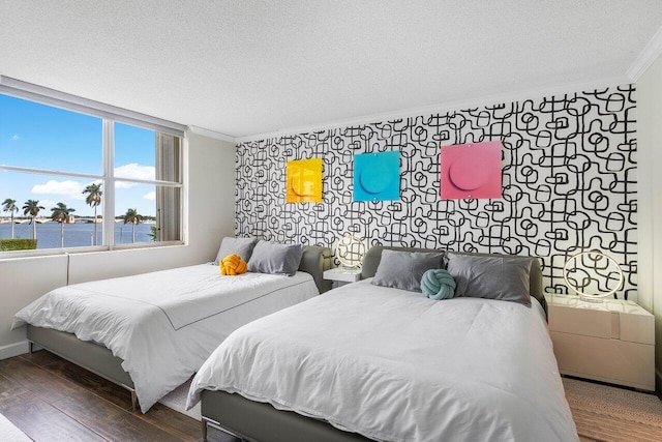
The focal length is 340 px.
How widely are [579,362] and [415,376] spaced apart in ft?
6.56

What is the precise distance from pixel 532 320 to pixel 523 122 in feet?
6.37

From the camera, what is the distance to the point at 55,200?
11.2 ft

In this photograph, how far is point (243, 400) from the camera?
1754 millimetres

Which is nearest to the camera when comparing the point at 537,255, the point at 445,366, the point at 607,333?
the point at 445,366

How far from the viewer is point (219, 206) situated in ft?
16.1

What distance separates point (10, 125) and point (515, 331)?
177 inches

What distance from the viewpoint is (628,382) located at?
8.09 feet

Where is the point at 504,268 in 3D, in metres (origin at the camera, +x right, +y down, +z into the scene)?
(1.43, 0.39, 2.79)

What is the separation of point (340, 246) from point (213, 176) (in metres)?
2.12

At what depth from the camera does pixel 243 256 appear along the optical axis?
4090mm

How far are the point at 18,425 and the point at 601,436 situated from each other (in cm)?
342

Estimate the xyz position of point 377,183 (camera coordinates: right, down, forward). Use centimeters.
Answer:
(54, -43, 394)

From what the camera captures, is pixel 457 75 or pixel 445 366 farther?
pixel 457 75

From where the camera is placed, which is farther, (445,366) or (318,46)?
(318,46)

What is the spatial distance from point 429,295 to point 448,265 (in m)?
0.49

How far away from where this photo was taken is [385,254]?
3.42m

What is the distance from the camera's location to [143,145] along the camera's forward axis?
424 cm

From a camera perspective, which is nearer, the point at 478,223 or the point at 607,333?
the point at 607,333

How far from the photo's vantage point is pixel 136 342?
2213 millimetres

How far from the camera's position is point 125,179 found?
3.88m

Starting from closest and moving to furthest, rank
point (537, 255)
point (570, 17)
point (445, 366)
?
point (445, 366) → point (570, 17) → point (537, 255)

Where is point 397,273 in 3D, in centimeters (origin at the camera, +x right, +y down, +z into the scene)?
(62, 49, 313)
